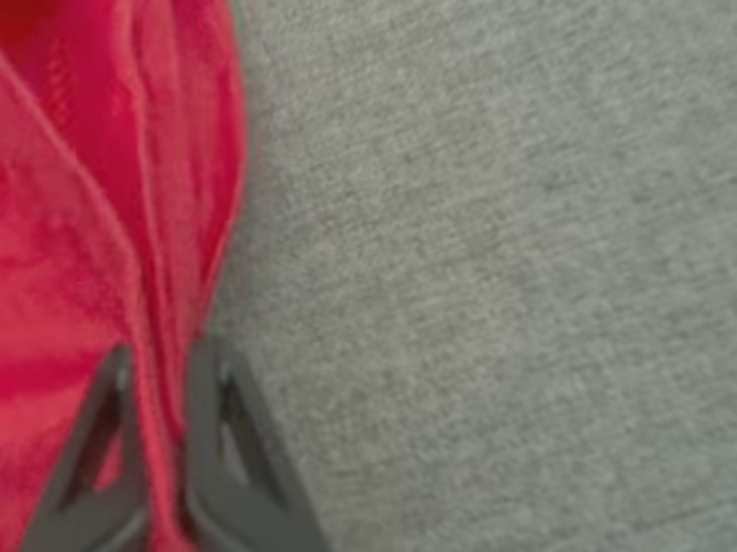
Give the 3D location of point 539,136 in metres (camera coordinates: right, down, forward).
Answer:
(0.020, -0.017, 0.125)

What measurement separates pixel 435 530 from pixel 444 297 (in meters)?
0.028

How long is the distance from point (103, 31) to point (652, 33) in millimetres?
73

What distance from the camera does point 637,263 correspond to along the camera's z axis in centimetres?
11.6

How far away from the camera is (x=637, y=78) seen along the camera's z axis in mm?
126

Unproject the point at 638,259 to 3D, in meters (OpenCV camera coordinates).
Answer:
(0.030, -0.002, 0.116)

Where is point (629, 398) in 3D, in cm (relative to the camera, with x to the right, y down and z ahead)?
(2.7, 1.3, 11.0)

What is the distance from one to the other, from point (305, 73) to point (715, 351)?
63 millimetres

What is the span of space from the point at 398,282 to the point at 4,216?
0.059 metres

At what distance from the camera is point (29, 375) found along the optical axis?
0.123 m

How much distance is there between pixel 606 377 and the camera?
0.112 m

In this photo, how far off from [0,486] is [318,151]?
0.203ft

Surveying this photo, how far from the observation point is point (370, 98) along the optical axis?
132 millimetres

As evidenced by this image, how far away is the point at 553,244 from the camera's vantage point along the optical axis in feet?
0.389

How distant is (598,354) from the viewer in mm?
113

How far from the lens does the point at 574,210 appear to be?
120 millimetres

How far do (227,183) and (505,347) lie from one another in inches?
1.65

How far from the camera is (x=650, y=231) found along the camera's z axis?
11.8 centimetres
